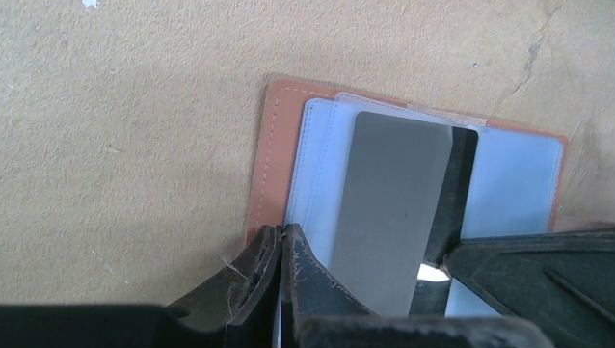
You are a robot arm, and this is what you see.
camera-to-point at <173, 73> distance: 13.3cm.
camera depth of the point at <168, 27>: 13.0cm.
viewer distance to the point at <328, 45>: 15.3cm.
